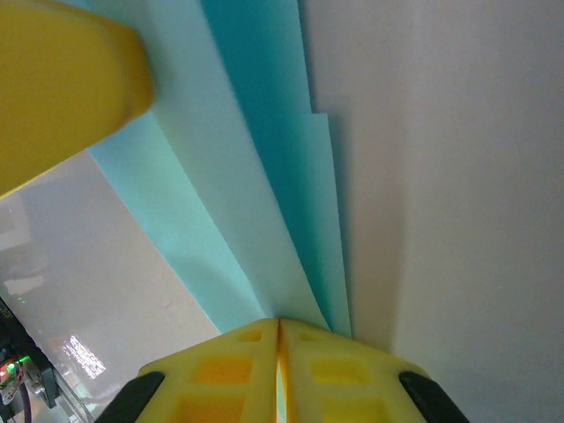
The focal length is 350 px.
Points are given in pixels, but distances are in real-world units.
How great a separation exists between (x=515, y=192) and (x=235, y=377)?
0.062 meters

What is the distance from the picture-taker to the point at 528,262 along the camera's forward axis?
0.172ft

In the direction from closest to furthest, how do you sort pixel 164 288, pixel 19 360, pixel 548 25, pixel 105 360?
pixel 548 25
pixel 164 288
pixel 105 360
pixel 19 360

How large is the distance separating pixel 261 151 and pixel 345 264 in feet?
0.100

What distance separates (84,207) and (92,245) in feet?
0.062

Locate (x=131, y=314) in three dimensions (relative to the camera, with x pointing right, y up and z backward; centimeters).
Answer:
(-6.8, -4.7, -15.7)

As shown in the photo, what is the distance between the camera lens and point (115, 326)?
0.176m

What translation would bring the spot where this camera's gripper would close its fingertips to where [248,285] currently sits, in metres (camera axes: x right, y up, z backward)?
(-0.010, 0.013, -0.004)

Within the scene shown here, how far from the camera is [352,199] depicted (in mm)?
67

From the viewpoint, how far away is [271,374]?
6.4cm

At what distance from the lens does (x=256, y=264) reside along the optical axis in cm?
9.2

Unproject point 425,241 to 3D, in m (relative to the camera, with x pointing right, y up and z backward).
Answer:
(0.026, -0.005, -0.061)

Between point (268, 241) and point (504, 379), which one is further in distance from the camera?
point (268, 241)

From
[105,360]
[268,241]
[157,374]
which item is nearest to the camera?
[157,374]

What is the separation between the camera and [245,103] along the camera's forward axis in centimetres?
7.3

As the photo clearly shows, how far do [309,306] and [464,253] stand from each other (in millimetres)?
40

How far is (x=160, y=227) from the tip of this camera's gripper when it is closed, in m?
0.054

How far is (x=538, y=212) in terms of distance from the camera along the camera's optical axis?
1.95 inches

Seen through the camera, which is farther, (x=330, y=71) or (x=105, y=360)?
(x=105, y=360)

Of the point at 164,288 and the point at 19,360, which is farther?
the point at 19,360

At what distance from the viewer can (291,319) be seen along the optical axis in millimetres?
89

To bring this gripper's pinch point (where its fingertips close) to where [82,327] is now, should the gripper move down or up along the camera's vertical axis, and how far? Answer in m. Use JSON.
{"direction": "down", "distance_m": 0.039}

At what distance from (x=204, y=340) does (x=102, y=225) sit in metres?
0.065

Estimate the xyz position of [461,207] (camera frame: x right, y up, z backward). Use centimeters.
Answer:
(2.9, 0.1, -5.6)

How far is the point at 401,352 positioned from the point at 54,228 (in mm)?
185

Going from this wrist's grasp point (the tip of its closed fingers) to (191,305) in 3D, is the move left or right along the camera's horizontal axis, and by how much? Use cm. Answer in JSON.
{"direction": "left", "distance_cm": 3.2}

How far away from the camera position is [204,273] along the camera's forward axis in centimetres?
10.8
